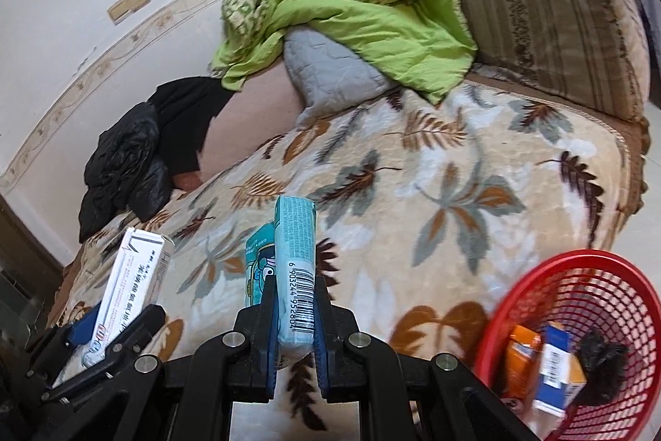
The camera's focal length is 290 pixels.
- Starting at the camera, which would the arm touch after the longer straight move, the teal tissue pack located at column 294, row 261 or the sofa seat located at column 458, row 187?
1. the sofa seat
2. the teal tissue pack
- 1
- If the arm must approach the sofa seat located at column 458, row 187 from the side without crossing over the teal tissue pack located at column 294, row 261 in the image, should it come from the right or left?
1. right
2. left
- 1
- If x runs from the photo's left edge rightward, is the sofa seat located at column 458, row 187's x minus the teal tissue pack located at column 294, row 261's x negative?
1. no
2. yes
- 1
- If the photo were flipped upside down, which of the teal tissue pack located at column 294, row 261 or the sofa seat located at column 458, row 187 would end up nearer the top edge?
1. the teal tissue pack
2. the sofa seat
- 1
